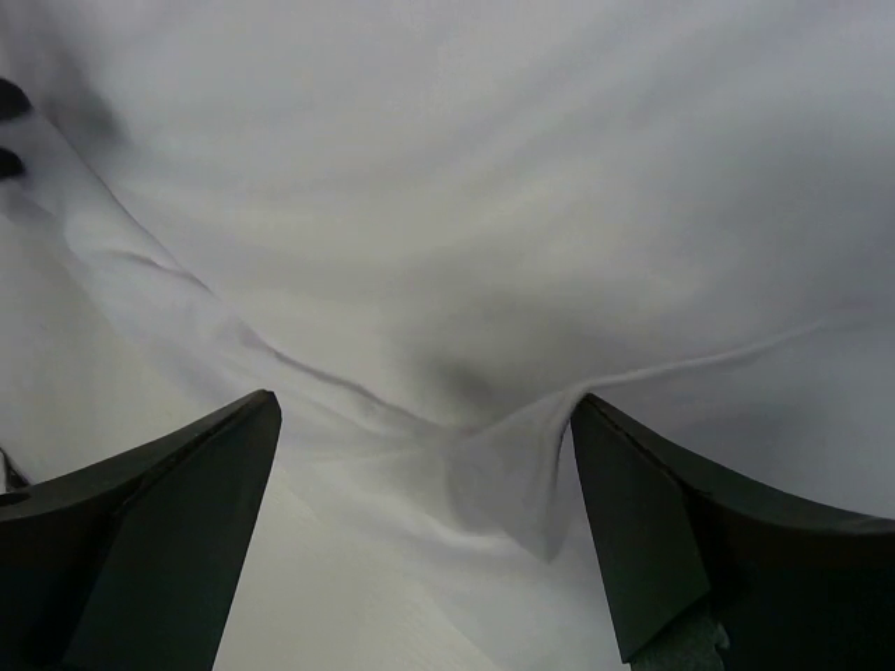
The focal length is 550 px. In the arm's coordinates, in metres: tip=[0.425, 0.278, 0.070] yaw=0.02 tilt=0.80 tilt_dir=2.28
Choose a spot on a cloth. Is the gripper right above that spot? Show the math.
Cloth: at (427, 220)
Spot straight below the gripper: (511, 355)
Error right in the image ≈ -0.034 m
Error up in the image ≈ 0.045 m
Image right, in the arm's axes = (cos(yaw), sin(yaw)) = (cos(0.02), sin(0.02)) = (1.000, 0.020)
Image up, in the arm's axes = (-sin(yaw), cos(yaw)) = (-0.020, 1.000)
Move = error right × image right + error up × image up = -0.034 × (1.000, 0.020) + 0.045 × (-0.020, 1.000) = (-0.035, 0.044) m
Target = tip + move = (0.425, 0.278) + (-0.035, 0.044) = (0.390, 0.322) m
Length of the move = √((-0.035)² + 0.044²) = 0.056 m
Lined up (within 0.02 m)? 0.056 ≥ 0.02, so no
